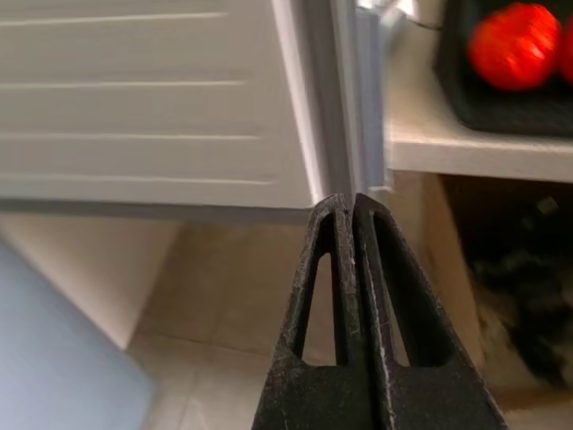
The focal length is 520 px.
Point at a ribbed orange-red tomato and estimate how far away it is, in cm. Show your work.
Location: (514, 41)
Opposite edges: (506, 90), (520, 3)
Size in the image = √((520 - 506)² + (90 - 3)²) = 88 px
True size ≈ 8.8 cm
Depth = focal length × true size / size in the image = 520 × 8.8 / 88 = 52.0 cm
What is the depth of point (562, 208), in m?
1.289
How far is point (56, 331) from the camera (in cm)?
90.0
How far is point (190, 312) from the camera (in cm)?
141.5
